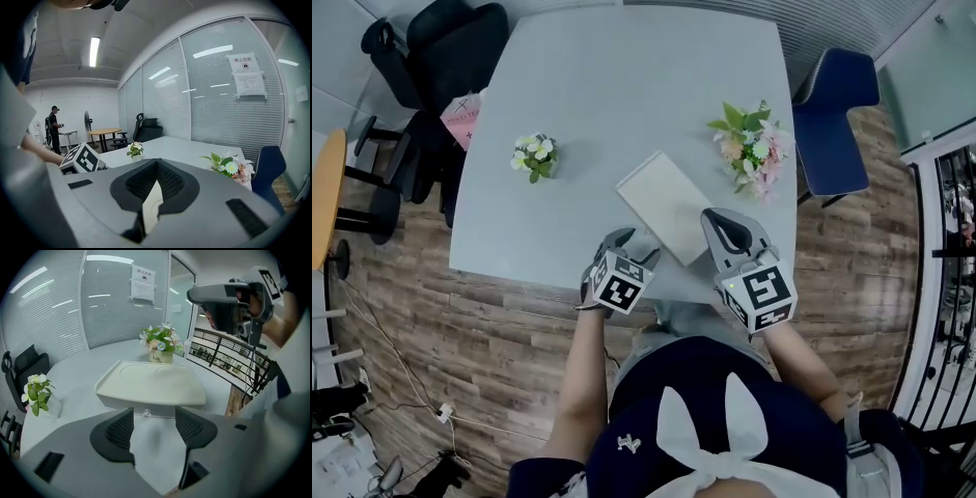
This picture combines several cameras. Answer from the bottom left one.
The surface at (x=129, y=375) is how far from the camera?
About 19.1 centimeters from the camera.
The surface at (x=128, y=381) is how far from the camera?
About 17.2 centimeters from the camera.
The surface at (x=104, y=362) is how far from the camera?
About 37.5 centimeters from the camera.
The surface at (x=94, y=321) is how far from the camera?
About 49.7 centimeters from the camera.
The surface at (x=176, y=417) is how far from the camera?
About 8.9 centimeters from the camera.
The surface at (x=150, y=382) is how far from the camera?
About 17.1 centimeters from the camera.
